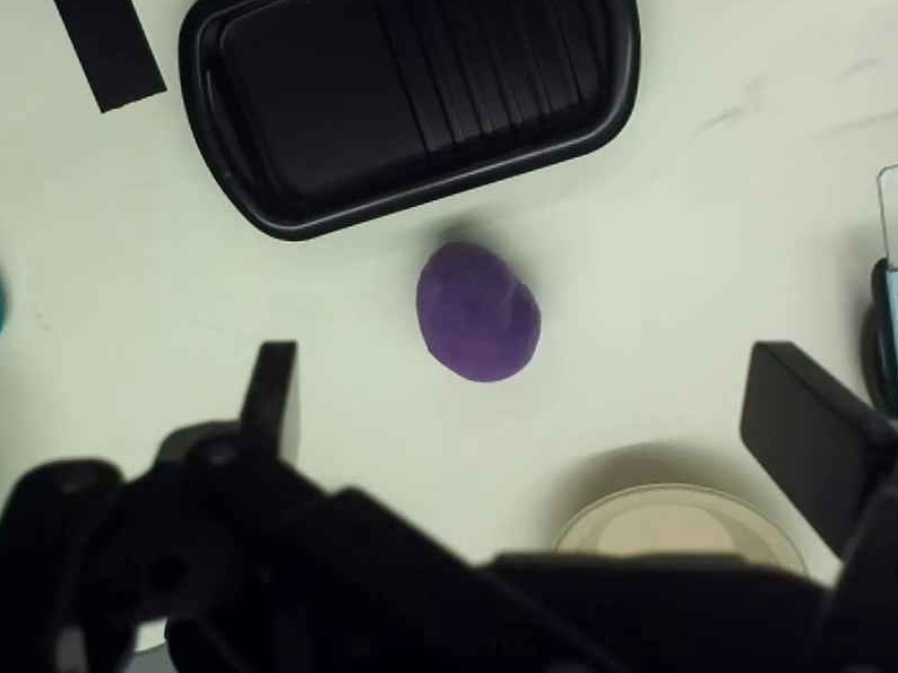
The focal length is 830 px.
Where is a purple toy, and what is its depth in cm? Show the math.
Position in the image: (480, 315)
Edges: (425, 265), (526, 366)
Span in the image = sqrt((526 - 425)^2 + (366 - 265)^2) = 143 px
Actual span ≈ 8.2 cm
Distance = focal length * actual span / span in the image = 830 * 8.2 / 143 = 47.6 cm
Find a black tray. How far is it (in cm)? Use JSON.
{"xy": [408, 51], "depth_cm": 48.0}
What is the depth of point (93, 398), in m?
0.626
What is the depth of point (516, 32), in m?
0.463
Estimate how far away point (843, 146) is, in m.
0.451
